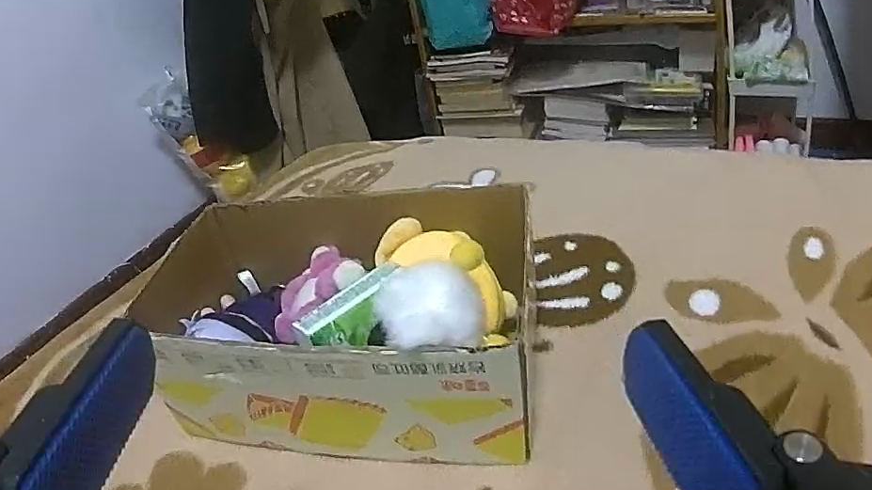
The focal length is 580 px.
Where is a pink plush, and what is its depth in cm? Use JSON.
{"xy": [331, 272], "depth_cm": 37.0}
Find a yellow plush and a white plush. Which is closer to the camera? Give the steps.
Yellow plush: pixel (404, 246), depth ≈ 38.9 cm
White plush: pixel (430, 301), depth ≈ 27.4 cm
Depths: 27.4 < 38.9
Answer: white plush
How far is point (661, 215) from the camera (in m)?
0.492
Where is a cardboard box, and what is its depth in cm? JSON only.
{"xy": [456, 407], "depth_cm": 28.9}
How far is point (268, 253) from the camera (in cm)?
45.3
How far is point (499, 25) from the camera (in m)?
1.187
